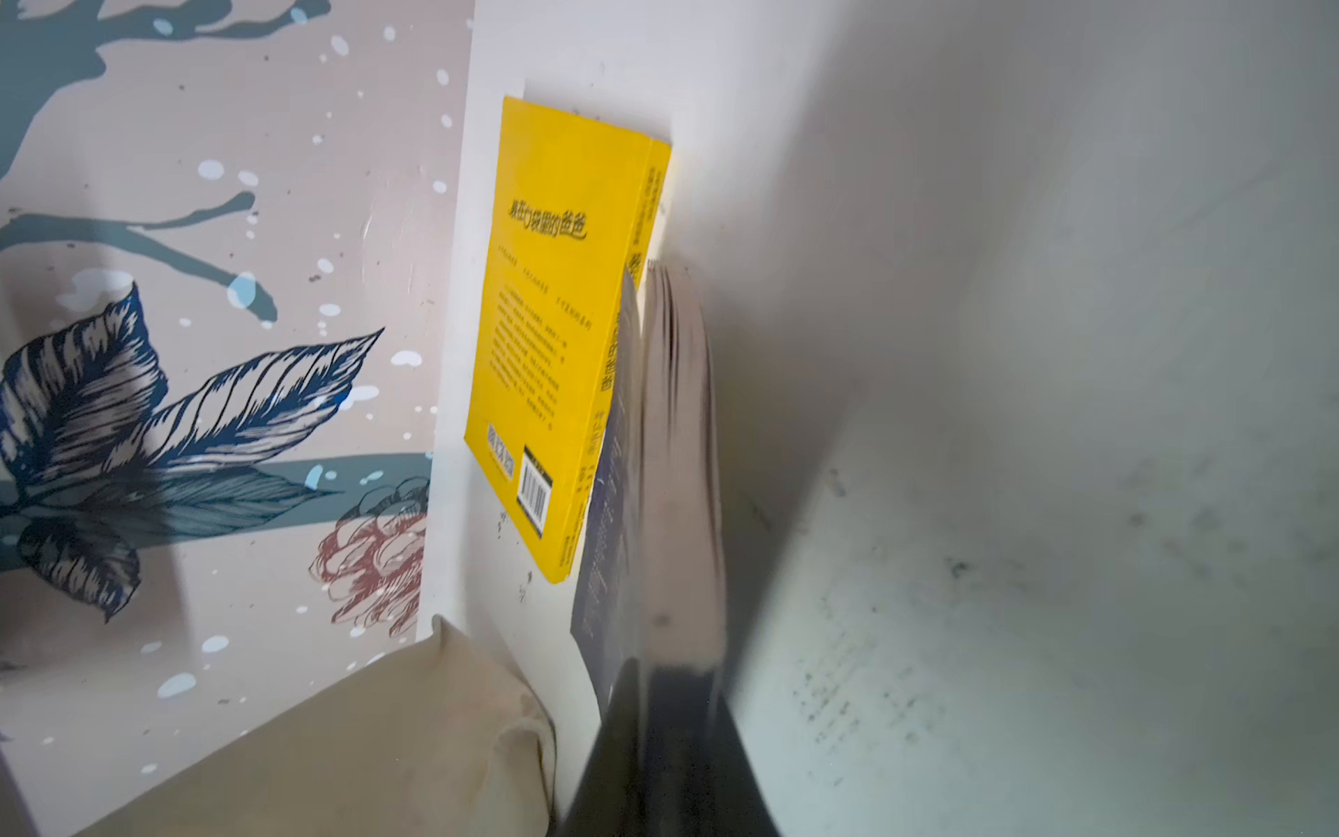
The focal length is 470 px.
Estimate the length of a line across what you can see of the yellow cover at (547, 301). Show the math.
Real size ≈ 20.7 cm
Edges: (502, 503), (588, 119)
Size in the image = sqrt((588 - 502)^2 + (503 - 119)^2) = 394 px
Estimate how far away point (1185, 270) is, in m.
0.079
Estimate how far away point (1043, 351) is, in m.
0.094
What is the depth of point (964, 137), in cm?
10.3
